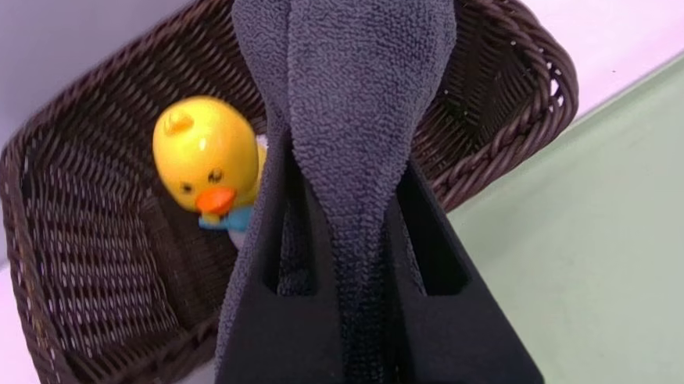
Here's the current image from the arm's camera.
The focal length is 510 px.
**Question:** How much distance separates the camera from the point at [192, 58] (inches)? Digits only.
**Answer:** 12.6

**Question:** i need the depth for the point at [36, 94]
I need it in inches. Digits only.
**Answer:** 12.2

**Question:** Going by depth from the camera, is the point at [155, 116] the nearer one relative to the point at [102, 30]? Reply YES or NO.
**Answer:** NO

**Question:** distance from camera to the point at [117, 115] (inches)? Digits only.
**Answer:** 13.0

